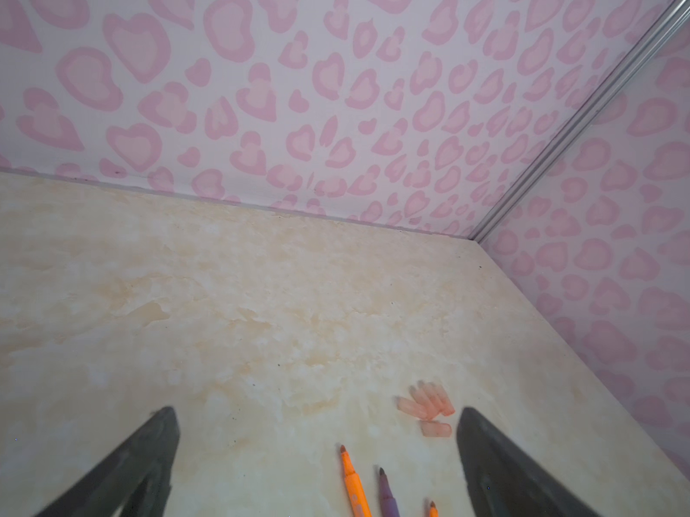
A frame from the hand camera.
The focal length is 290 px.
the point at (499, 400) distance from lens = 0.488 m
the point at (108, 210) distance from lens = 0.381 m
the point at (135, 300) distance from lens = 0.315 m
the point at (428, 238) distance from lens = 0.784 m
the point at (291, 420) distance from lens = 0.310 m
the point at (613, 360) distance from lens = 0.708 m
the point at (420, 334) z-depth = 0.509 m
